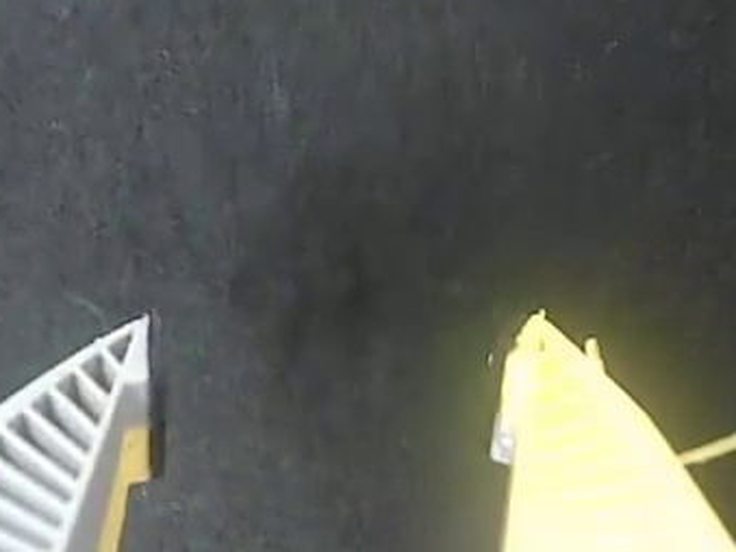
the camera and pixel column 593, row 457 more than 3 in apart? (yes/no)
yes
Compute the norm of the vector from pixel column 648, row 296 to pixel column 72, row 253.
3.8 in
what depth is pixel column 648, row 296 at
6.7 in
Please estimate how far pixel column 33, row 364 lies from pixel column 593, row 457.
3.9 in
